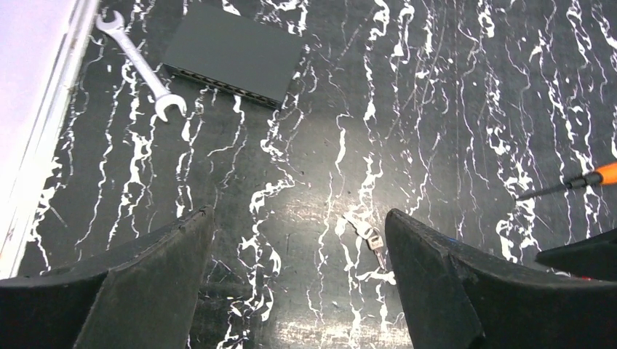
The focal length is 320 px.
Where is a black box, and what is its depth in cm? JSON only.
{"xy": [234, 54], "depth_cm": 39.8}
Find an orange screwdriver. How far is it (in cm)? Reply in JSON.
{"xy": [602, 177], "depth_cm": 42.1}
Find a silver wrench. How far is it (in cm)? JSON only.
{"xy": [112, 28], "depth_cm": 41.2}
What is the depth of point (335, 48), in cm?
44.5
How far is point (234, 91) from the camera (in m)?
0.401
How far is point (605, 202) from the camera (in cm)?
43.4
